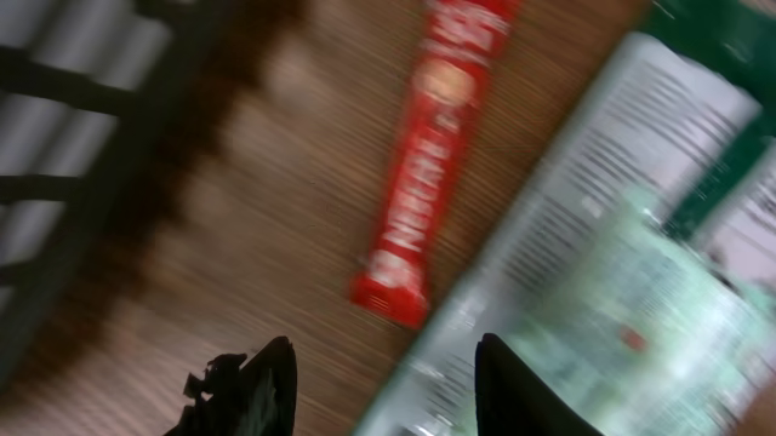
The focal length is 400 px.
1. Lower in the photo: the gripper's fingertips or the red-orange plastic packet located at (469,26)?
In the photo, the gripper's fingertips appear lower than the red-orange plastic packet located at (469,26).
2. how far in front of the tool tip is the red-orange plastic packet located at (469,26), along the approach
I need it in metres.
Something like 0.12 metres.
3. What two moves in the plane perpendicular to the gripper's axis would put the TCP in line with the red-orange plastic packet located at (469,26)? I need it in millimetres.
The gripper should go 37 millimetres to the right and 73 millimetres up.
